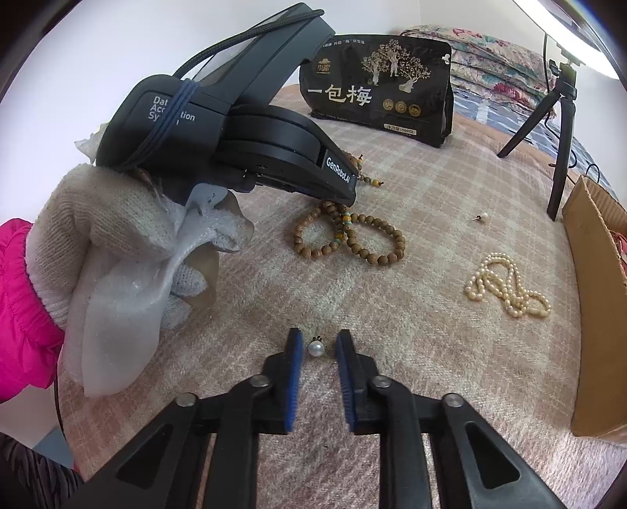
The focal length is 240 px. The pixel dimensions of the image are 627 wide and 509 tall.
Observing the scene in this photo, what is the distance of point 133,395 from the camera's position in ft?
0.371

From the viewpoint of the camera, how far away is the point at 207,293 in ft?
0.366

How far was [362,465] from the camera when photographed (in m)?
0.085

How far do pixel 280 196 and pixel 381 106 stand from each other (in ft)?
0.674

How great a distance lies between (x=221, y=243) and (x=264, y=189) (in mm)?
128

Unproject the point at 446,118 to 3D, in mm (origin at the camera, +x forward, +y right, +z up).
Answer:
(241, 178, 207)

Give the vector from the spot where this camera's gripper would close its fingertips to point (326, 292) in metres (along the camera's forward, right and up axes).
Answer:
(0.015, 0.005, 0.024)

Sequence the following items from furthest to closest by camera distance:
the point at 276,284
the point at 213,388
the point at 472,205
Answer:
the point at 472,205 > the point at 276,284 > the point at 213,388

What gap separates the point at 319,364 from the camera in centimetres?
11.8

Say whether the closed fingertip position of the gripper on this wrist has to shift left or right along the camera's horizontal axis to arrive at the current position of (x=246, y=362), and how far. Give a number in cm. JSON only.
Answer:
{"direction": "left", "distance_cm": 4.0}

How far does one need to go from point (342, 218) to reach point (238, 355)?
0.392 ft

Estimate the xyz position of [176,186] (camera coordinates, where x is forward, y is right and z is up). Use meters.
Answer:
(0.083, -0.057, 0.035)

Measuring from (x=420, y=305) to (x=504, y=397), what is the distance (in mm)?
79

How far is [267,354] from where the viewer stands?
0.126 metres

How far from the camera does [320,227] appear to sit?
0.178m

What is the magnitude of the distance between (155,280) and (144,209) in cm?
3.0

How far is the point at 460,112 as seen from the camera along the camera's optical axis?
400mm

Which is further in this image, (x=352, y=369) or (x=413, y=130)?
(x=413, y=130)

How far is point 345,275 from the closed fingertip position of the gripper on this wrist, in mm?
44

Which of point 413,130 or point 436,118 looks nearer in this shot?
point 436,118

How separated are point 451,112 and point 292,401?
370mm

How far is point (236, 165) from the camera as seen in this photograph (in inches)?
3.37

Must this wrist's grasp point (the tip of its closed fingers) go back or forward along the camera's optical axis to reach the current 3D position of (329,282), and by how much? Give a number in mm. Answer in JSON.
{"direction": "forward", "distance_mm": 19}

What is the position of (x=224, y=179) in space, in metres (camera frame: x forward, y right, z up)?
(0.094, -0.039, 0.040)

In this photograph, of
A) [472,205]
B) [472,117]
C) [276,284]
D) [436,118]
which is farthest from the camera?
[472,117]

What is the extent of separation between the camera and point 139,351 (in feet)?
0.276

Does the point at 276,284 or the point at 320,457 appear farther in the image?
the point at 276,284
